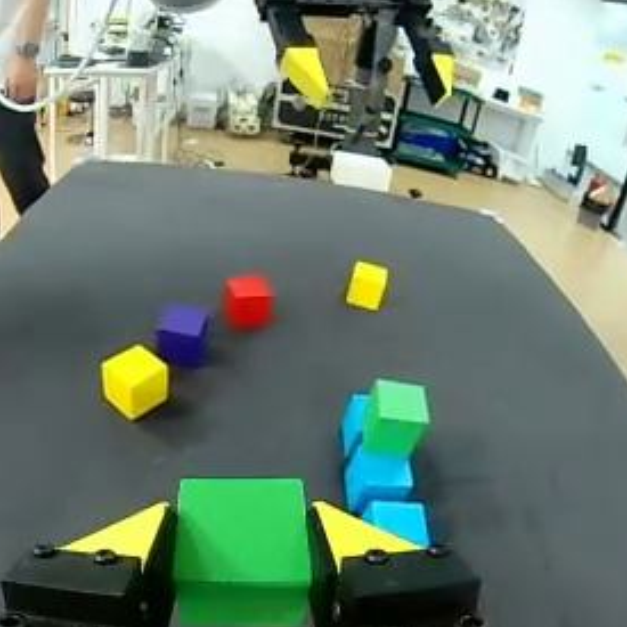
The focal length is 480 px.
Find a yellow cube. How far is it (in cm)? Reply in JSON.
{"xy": [135, 375], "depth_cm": 28.8}
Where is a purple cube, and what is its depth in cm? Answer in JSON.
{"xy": [181, 327], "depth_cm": 33.4}
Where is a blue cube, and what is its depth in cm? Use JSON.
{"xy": [404, 520], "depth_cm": 22.8}
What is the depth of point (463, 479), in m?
0.291
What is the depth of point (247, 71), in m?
3.771
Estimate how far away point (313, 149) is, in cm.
327.6
